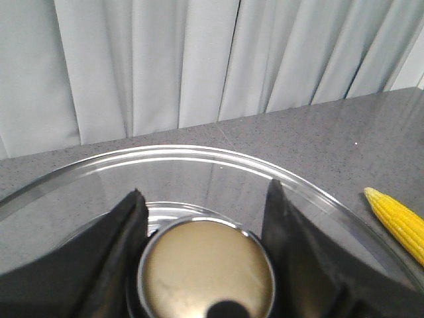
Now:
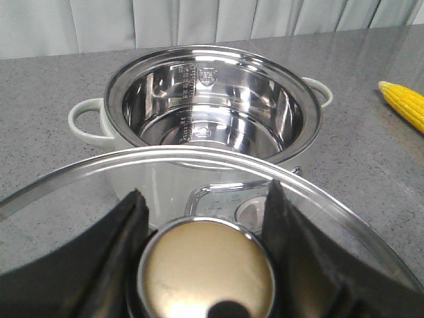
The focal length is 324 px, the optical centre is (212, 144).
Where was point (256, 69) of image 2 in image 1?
hidden
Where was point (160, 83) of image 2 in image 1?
hidden
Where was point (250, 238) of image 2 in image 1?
moved
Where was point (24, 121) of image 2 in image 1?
out of view
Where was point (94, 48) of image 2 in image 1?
[27, 151]
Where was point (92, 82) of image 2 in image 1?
hidden
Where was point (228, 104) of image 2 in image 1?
hidden
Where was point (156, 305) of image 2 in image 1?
moved
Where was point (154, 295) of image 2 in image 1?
moved
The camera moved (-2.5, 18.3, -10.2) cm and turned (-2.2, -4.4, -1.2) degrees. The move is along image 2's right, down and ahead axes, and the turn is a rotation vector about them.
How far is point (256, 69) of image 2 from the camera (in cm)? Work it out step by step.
Same point in image 1: hidden, so can't triangulate
Depth by eye ≈ 43.4 cm
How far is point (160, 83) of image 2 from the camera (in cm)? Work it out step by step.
Same point in image 1: hidden, so can't triangulate
Depth by eye ≈ 42.9 cm
